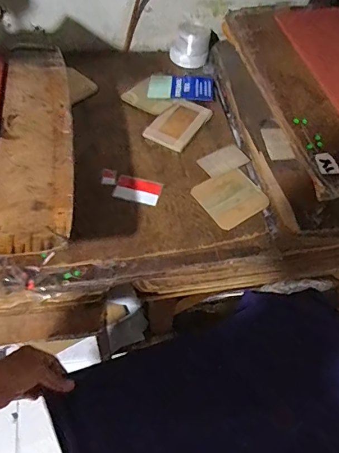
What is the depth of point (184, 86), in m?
0.915
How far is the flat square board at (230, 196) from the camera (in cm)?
75.0
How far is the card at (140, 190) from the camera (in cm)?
75.3
